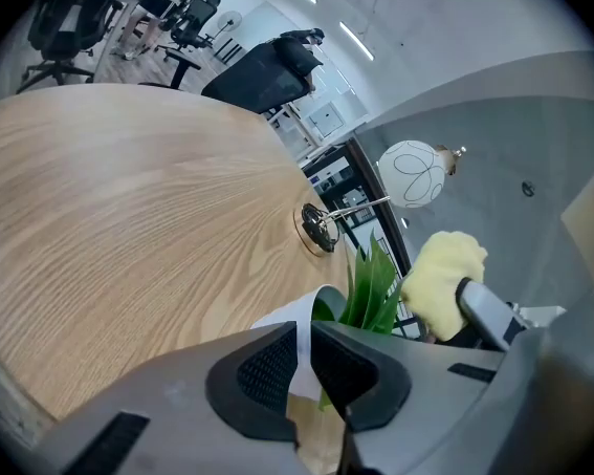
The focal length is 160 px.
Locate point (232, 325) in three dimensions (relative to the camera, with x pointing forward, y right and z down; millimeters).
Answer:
(144, -68, 91)

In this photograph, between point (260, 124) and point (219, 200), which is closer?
point (219, 200)

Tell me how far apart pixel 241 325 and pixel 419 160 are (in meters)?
0.345

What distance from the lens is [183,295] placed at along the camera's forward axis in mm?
119

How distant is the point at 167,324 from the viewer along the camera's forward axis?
9.6 centimetres

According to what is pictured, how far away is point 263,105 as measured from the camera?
714mm

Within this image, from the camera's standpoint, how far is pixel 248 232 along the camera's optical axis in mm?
229

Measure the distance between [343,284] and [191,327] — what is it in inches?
17.18

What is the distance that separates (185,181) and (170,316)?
0.502 feet

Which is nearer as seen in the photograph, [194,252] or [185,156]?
[194,252]

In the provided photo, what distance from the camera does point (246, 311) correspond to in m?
0.166

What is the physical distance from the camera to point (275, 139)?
544 millimetres

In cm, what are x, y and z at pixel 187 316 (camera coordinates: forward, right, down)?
(11.3, -9.6, 6.8)

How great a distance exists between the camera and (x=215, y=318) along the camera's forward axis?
0.133 m

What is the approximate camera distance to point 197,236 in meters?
0.157

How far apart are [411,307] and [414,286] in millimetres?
17

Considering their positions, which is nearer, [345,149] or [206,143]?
[206,143]
